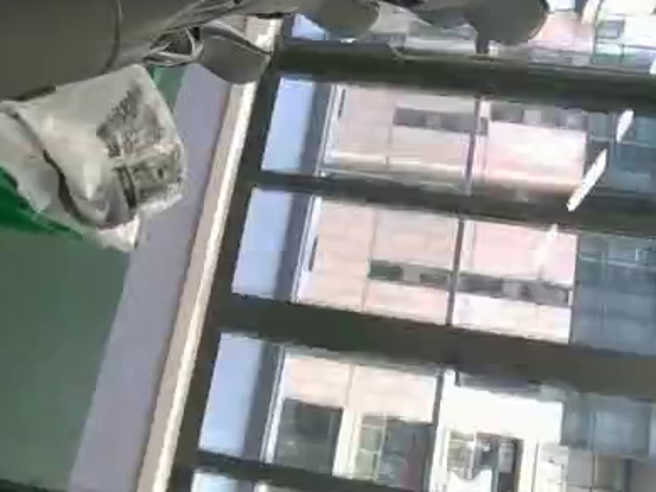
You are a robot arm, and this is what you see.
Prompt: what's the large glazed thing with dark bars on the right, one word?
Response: window

Prompt: the depth at the spot at pixel (301, 171)?
Response: About 7.0 ft.

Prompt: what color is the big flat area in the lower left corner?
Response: It's green.

Prompt: How far are the bagged parcel at pixel (85, 144) and the spot at pixel (435, 171) from each other?
Response: About 5.8 ft.

Prompt: So how far away from us is the bagged parcel at pixel (85, 144) in this picture?
Response: About 1.1 ft.

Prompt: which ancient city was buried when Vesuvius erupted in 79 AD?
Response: Pompeii was buried by that eruption, along with nearby Herculaneum.

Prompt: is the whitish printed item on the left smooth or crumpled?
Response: crumpled

Prompt: Depth-wise, how much farther is the spot at pixel (376, 78) than the spot at pixel (46, 253)?
Response: About 5.1 ft.

